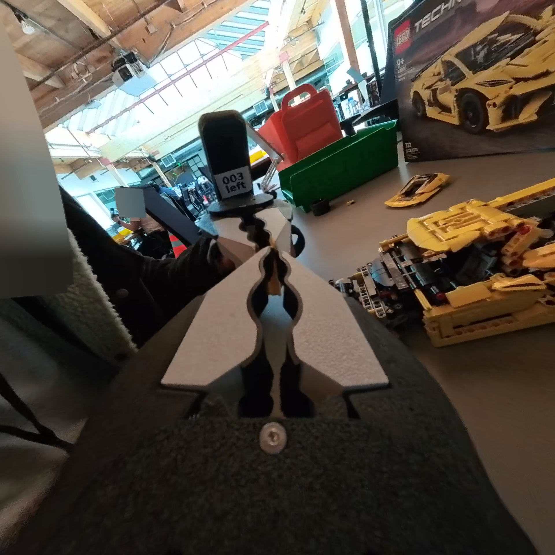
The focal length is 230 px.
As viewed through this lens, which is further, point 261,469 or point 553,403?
point 553,403

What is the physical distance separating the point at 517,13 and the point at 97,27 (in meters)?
5.041

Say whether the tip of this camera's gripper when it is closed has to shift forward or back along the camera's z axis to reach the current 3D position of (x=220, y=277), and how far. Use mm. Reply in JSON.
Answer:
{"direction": "forward", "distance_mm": 179}

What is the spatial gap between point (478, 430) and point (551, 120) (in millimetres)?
452

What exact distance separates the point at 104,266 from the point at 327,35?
6820mm

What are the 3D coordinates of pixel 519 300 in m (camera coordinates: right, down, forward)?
(0.164, 0.016, 0.159)

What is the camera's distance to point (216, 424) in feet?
0.170

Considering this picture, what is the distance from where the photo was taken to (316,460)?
0.152 feet

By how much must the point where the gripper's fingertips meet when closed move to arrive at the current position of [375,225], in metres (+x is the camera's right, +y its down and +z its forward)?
(0.168, -0.073, 0.245)

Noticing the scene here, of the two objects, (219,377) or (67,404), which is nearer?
(219,377)

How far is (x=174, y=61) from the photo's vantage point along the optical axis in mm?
4685

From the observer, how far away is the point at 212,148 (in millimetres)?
230

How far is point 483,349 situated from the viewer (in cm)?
17.1

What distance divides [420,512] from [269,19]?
7.021 meters

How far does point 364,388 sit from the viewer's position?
0.063m

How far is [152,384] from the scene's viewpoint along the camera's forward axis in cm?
6.4

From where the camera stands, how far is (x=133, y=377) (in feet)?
0.216

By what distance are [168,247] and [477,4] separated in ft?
11.789

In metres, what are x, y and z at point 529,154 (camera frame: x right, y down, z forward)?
(0.394, -0.192, 0.363)

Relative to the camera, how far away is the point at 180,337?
7.8 centimetres

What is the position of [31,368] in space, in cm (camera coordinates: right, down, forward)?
(-24.3, 9.0, 23.0)

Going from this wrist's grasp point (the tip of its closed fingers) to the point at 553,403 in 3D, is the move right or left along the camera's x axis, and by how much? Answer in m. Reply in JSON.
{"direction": "right", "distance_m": 0.158}

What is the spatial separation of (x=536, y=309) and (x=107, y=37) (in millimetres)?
5468

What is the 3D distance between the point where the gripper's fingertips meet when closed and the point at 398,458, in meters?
0.120

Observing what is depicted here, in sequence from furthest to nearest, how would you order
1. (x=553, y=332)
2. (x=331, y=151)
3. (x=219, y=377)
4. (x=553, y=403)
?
(x=331, y=151) → (x=553, y=332) → (x=553, y=403) → (x=219, y=377)

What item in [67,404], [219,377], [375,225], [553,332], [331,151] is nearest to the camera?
[219,377]

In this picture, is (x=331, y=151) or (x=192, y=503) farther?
(x=331, y=151)
